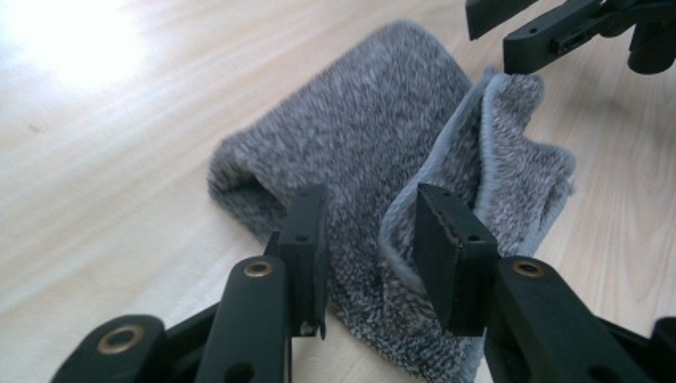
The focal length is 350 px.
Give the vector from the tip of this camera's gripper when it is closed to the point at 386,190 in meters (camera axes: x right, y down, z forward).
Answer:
(0.008, -0.008, 0.015)

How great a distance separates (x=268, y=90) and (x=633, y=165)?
23.1 centimetres

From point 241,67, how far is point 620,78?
0.293m

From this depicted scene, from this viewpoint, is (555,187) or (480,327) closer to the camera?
(480,327)

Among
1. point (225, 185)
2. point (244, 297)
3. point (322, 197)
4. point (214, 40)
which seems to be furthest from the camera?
point (214, 40)

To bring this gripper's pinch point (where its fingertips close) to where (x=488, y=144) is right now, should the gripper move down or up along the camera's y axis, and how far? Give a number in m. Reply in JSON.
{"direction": "up", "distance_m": 0.025}

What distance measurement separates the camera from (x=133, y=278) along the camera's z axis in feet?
0.398

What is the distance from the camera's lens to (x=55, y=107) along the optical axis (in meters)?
0.150

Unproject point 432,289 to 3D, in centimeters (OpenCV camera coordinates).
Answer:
(2.3, 2.4, 8.3)

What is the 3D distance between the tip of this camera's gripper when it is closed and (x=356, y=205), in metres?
0.005

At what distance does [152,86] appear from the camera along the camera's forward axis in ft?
0.550

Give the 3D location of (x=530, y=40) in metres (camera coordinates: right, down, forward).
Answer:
(0.090, -0.071, 0.161)

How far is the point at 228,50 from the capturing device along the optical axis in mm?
193

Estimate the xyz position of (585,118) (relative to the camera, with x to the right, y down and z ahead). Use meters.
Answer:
(0.169, -0.050, 0.234)

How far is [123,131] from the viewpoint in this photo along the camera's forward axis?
151mm

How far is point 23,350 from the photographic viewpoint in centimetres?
10.4

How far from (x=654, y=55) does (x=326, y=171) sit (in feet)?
0.767

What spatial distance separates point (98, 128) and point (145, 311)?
0.085m

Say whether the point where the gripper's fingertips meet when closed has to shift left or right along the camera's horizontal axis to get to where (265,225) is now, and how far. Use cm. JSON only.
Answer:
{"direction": "left", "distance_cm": 3.5}

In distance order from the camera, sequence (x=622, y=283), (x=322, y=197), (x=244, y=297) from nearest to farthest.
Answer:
(x=244, y=297)
(x=322, y=197)
(x=622, y=283)

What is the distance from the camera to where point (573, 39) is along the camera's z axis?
162 millimetres

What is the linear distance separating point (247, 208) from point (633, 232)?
204 mm

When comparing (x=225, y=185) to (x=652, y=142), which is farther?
(x=652, y=142)

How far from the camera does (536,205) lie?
0.131 meters

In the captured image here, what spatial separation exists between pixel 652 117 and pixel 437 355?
0.911 ft

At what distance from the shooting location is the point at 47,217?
0.412ft
